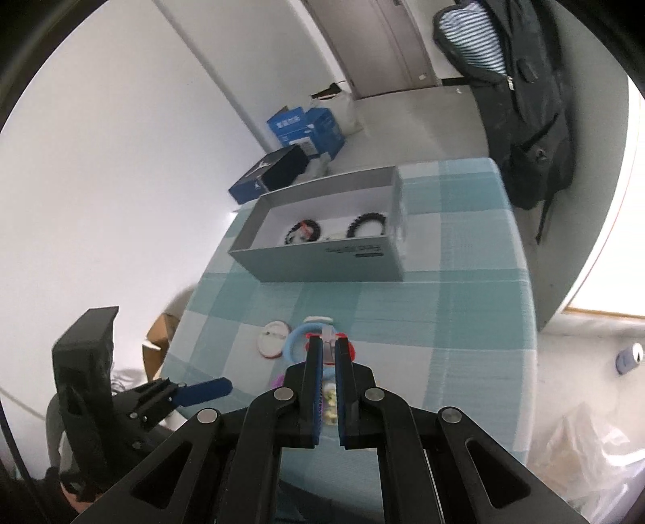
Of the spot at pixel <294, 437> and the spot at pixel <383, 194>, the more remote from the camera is the spot at pixel <383, 194>.
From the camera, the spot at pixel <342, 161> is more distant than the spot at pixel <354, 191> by 1.031 m.
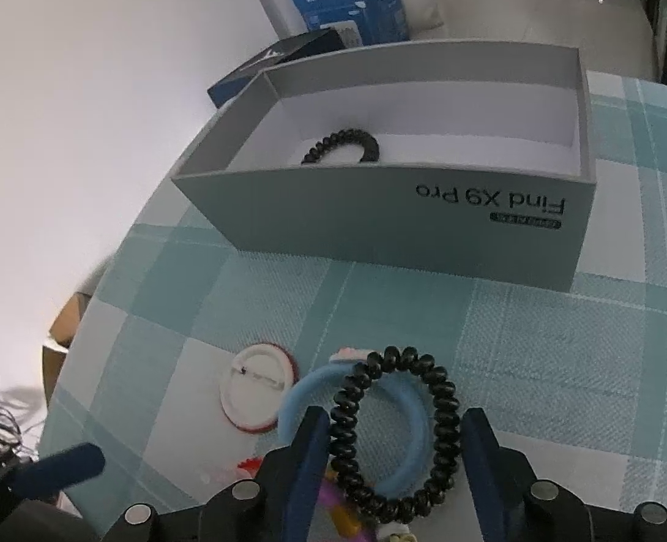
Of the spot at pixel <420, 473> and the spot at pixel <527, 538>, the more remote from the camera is the spot at pixel <420, 473>.
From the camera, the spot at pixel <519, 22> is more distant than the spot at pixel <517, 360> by 1.041 m.
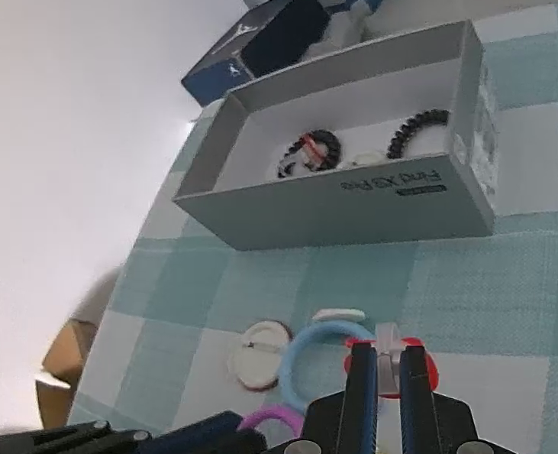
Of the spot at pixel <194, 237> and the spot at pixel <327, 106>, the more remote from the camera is the spot at pixel <194, 237>.
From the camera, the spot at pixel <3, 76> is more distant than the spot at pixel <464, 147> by 0.708 m.
